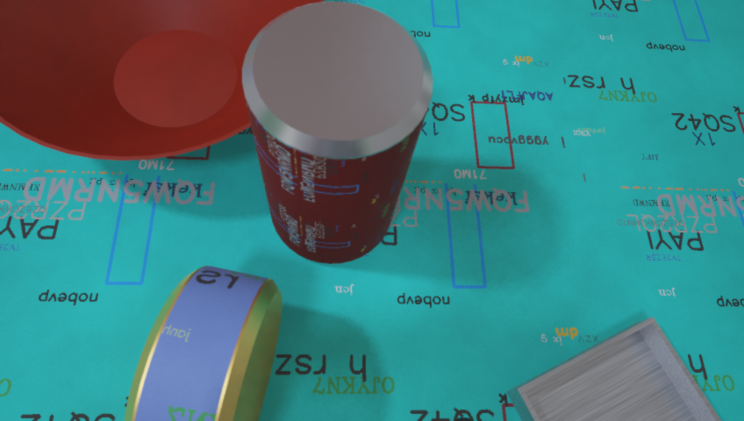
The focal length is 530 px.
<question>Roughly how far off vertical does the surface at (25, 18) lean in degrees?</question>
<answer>41</answer>
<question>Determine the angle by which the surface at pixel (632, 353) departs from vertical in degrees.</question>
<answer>90</answer>
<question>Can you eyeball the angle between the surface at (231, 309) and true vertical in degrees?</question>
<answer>60</answer>
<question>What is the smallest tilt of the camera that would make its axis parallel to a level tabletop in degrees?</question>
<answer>66</answer>
